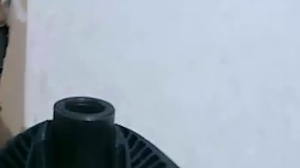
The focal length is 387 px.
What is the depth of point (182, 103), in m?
0.21
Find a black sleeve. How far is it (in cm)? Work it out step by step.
Location: (81, 162)
Edge pixels: (50, 160), (116, 160)
Size in pixels = 116 - 50 = 66 px
Physical size ≈ 2.1 cm
Distance from the camera = focal length × physical size / size in pixels = 387 × 2.1 / 66 = 12.3 cm
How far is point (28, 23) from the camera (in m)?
0.27
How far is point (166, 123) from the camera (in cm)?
20.1
